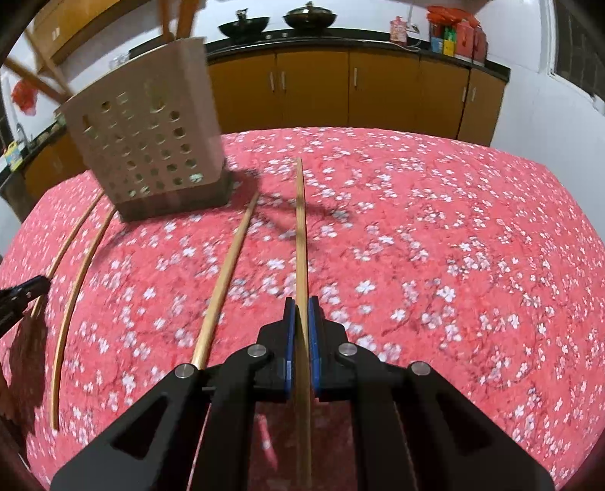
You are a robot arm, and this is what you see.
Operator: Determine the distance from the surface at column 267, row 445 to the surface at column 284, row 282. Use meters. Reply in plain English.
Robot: It comes to 0.097 meters.
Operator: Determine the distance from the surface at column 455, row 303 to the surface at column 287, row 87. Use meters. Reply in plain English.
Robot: It comes to 1.281 meters.
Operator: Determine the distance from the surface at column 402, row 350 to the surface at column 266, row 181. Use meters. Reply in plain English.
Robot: It comes to 0.182 meters.
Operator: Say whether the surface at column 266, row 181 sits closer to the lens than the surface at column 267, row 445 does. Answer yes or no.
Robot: No
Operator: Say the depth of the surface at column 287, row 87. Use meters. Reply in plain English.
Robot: It's roughly 1.043 meters from the lens.
